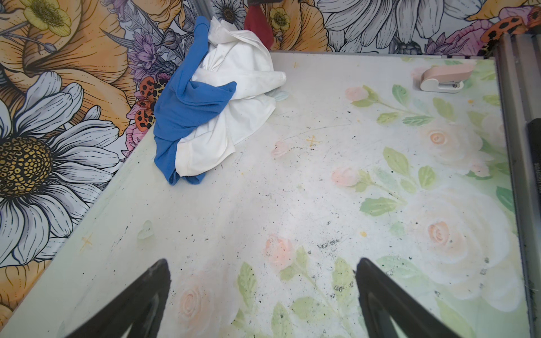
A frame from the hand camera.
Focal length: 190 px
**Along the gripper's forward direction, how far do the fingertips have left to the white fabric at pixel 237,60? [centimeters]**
About 37.8 cm along the axis.

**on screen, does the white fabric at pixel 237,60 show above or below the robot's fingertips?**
In the frame, the white fabric at pixel 237,60 is above the robot's fingertips.

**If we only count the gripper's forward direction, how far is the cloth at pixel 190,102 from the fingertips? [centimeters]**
Approximately 33.4 cm.

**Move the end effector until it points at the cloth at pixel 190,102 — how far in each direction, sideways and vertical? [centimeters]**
Roughly 14.4 cm left and 1.8 cm up.

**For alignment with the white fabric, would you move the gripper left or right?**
The white fabric? left.

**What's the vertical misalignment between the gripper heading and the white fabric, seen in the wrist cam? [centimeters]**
You need 9.0 cm up.

